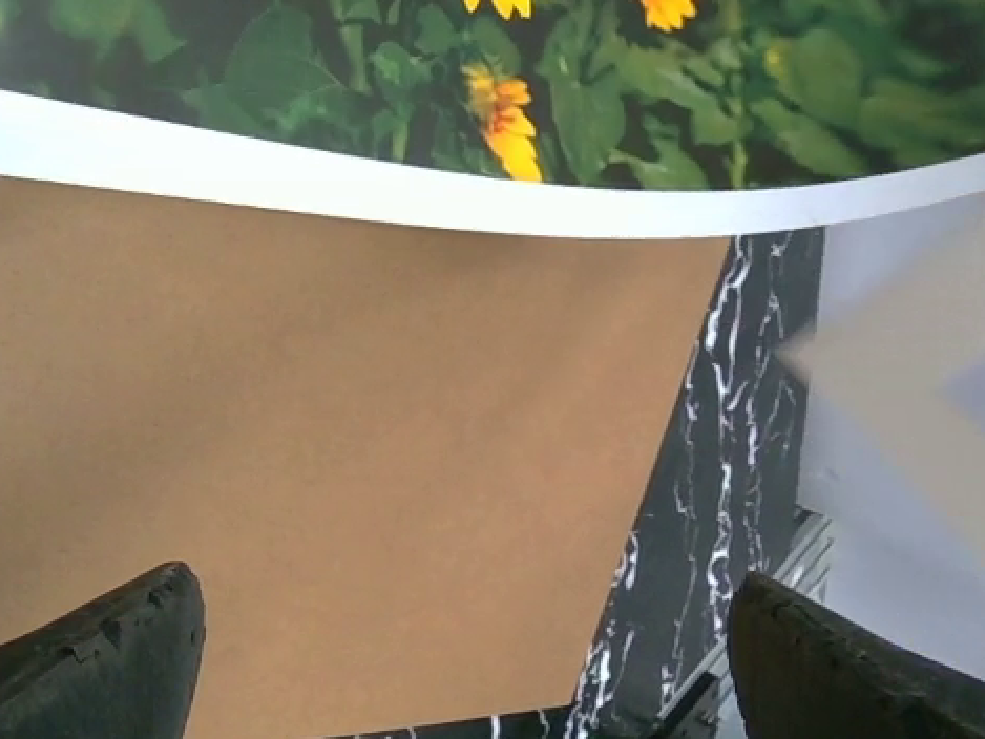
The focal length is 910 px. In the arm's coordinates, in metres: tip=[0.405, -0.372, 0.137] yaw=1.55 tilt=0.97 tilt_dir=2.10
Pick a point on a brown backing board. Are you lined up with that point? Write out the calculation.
Brown backing board: at (112, 383)
Where the gripper would land, going straight down: (88, 418)
Error right in the picture ≈ 0.008 m
Error up in the picture ≈ 0.007 m
Picture right, in the arm's axes = (cos(yaw), sin(yaw)) = (cos(1.55), sin(1.55)) = (0.021, 1.000)
Picture up, in the arm's axes = (-sin(yaw), cos(yaw)) = (-1.000, 0.021)
Move = error right * picture right + error up * picture up = 0.008 * (0.021, 1.000) + 0.007 * (-1.000, 0.021) = (-0.007, 0.008) m
Goal = tip + move = (0.405, -0.372) + (-0.007, 0.008) = (0.398, -0.364) m
Length of the move = sqrt((-0.007)^2 + 0.008^2) = 0.011 m
Lined up (within 0.02 m)? 0.011 < 0.02, so yes
